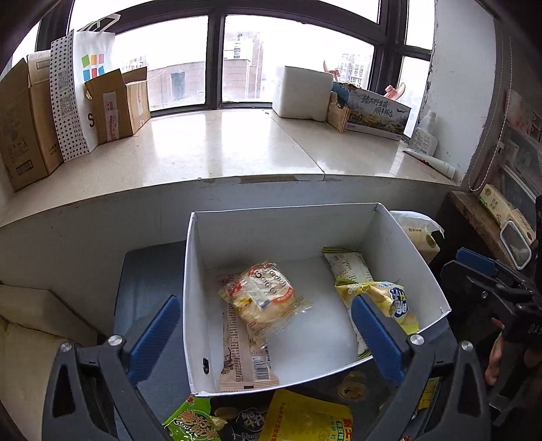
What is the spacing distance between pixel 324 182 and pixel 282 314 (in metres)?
0.227

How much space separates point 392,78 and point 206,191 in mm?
964

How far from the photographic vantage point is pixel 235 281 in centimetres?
28.3

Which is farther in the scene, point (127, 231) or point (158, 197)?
point (127, 231)

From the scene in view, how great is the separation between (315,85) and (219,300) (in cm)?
64.6

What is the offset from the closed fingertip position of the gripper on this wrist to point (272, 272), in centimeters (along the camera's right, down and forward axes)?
(0.7, 1.6, 14.8)

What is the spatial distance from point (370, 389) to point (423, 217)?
28.4cm

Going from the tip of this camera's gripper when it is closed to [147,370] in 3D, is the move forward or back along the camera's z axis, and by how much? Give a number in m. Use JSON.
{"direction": "back", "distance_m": 0.068}

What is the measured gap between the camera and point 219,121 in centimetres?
52.3

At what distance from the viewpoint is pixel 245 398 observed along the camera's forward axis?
0.586 ft

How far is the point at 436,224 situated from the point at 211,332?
401 mm

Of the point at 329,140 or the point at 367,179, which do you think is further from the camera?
the point at 329,140

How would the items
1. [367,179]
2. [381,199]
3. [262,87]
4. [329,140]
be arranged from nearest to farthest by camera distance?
[367,179] → [381,199] → [329,140] → [262,87]

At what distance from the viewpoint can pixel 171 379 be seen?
20.0 cm

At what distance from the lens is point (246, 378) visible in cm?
20.0

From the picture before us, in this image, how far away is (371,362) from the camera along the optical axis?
23.3 centimetres

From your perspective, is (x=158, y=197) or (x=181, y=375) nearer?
(x=181, y=375)

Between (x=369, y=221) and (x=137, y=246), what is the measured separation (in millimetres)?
421

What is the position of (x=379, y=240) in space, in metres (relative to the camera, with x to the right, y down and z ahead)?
(0.185, 0.009, 0.310)

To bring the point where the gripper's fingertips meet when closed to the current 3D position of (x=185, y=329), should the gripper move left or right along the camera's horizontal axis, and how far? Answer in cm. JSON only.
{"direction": "left", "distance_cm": 6.4}

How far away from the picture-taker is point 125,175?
0.294 metres

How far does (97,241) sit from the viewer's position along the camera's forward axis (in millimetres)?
301

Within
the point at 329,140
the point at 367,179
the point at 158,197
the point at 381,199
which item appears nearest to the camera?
the point at 158,197

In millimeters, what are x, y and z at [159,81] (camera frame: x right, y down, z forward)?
(-403, -574, 543)

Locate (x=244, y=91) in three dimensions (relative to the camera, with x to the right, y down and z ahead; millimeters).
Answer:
(-91, -560, 672)

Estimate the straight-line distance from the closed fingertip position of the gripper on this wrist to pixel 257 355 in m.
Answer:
0.142

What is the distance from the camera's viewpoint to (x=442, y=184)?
41.9cm
